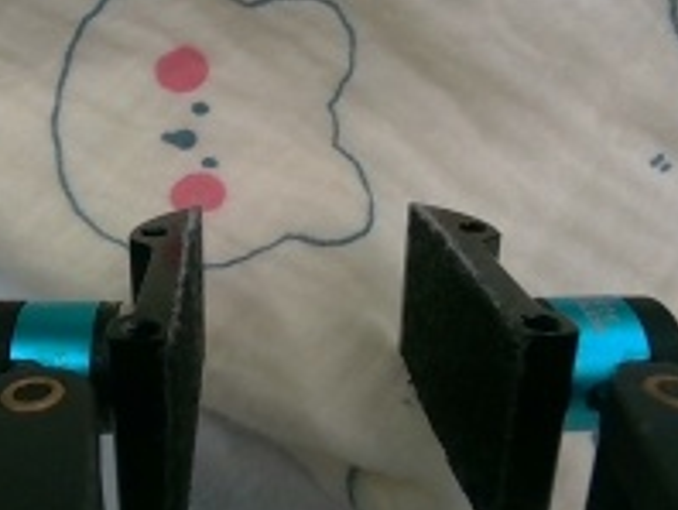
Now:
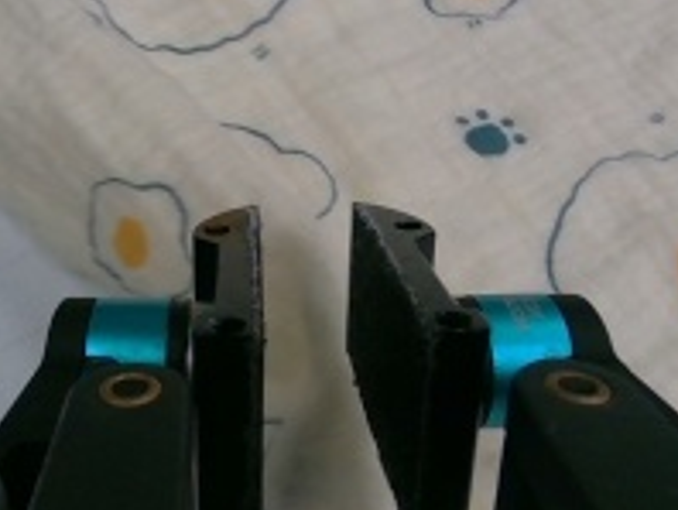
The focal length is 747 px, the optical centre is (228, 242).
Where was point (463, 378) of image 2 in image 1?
on the gripper
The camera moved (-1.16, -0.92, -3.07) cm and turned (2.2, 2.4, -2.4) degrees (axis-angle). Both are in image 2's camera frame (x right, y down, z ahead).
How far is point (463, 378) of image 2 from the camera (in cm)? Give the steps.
Same point in image 1: it moves with the camera, so can't triangulate
Depth ≈ 7.9 cm
